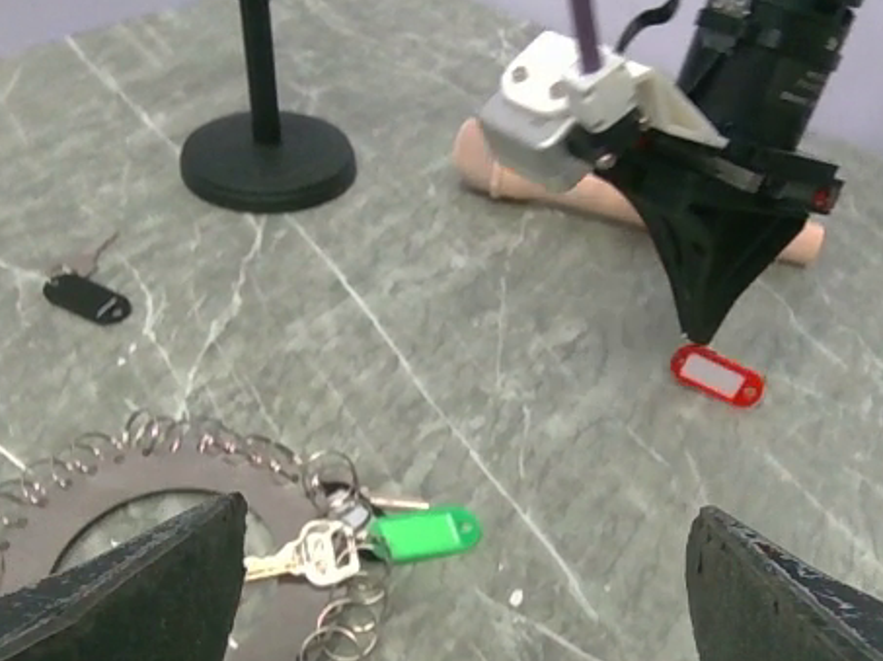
For the green key located at column 433, row 533 to get to the red-tagged key located at column 702, row 369, it must be dragged across the image to the right.
Vertical direction in the photo, the red-tagged key located at column 702, row 369 to the green key located at column 433, row 533: down.
